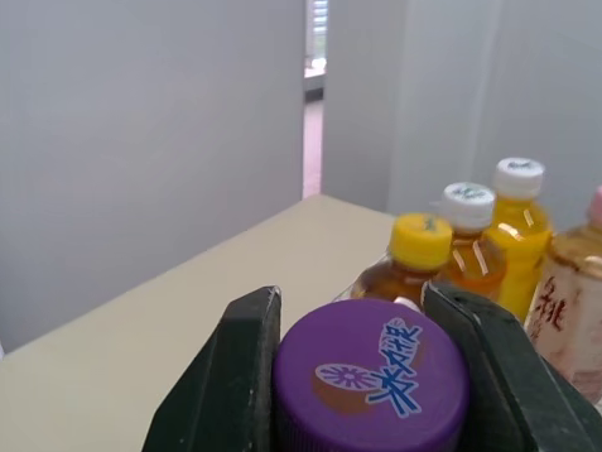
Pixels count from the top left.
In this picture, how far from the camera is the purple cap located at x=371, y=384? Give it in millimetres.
72 millimetres
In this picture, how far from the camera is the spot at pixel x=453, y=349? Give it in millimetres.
78 millimetres
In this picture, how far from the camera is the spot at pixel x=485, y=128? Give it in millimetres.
1036 millimetres
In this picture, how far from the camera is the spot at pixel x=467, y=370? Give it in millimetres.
74 millimetres
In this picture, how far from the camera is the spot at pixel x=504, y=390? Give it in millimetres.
62 millimetres
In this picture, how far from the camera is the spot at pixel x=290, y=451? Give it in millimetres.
71 millimetres
